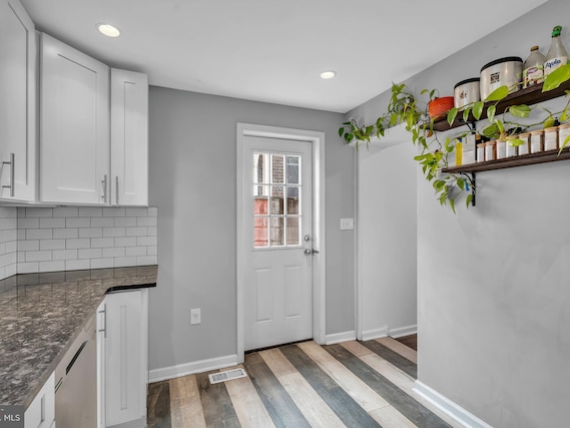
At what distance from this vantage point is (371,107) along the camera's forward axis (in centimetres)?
267

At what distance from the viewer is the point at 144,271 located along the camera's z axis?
81.7 inches

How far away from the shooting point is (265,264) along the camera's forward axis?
2835 millimetres

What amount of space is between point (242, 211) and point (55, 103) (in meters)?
1.46

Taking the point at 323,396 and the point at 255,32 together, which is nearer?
the point at 255,32

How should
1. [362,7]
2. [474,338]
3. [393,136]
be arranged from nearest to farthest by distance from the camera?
[362,7], [474,338], [393,136]

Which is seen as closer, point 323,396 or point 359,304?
point 323,396

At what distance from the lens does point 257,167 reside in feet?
9.18

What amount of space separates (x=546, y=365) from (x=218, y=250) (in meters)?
2.10

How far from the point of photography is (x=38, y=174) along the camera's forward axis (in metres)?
1.53

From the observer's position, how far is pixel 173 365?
2.35 metres

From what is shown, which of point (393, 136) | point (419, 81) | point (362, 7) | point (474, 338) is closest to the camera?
point (362, 7)

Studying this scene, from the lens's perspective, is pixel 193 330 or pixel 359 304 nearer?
pixel 193 330

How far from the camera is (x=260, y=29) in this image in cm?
165

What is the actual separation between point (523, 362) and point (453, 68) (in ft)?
5.57

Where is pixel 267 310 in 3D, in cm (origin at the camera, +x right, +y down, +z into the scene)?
(-16, 90, 284)

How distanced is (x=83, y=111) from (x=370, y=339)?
120 inches

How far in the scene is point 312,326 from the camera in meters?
3.03

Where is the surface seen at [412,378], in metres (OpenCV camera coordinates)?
(0.96, 1.25, 2.35)

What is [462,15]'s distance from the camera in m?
1.57

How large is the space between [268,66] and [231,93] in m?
0.54

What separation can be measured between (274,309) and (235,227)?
2.97 feet

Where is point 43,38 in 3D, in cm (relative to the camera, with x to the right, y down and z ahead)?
(-124, -90, 153)
